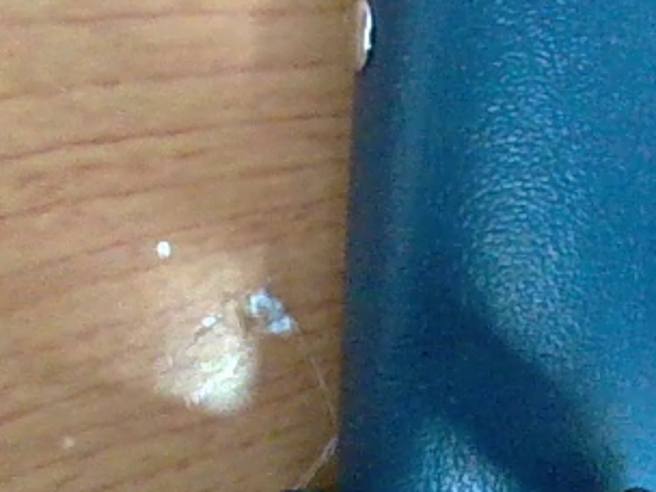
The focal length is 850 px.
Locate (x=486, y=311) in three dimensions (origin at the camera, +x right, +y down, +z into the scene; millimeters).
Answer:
(15, 6, 79)

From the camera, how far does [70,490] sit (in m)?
0.086

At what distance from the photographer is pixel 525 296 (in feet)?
0.263

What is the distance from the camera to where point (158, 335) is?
0.086m

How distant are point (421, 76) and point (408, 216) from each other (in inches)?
0.49

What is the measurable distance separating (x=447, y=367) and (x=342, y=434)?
1.5cm

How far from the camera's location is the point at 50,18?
0.075 metres

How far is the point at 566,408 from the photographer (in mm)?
85

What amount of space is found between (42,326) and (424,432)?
0.120 ft

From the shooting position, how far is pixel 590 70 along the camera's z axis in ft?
0.253

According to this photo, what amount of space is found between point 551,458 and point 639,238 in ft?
0.081

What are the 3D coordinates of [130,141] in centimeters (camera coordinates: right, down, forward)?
(-1.8, -1.0, 8.1)

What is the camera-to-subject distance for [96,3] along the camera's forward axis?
0.077 metres

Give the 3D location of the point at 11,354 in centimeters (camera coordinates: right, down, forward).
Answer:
(-2.8, 1.0, 8.1)

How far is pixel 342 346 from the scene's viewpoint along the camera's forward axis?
8.7cm

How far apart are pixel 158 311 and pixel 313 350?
1.8 cm

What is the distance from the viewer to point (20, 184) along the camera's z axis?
0.078 meters
